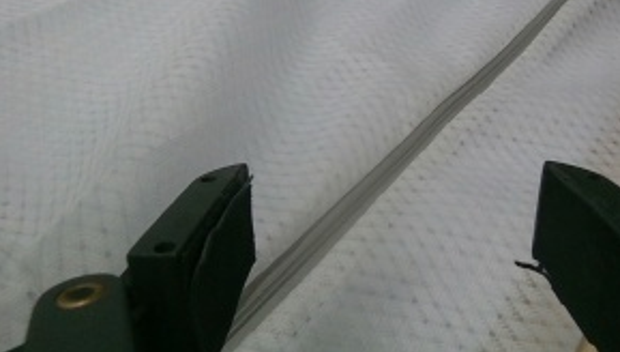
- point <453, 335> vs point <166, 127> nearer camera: Point <453, 335>.
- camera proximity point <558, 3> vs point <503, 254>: Point <503, 254>.
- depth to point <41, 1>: 27 centimetres.
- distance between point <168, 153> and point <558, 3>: 24 centimetres.
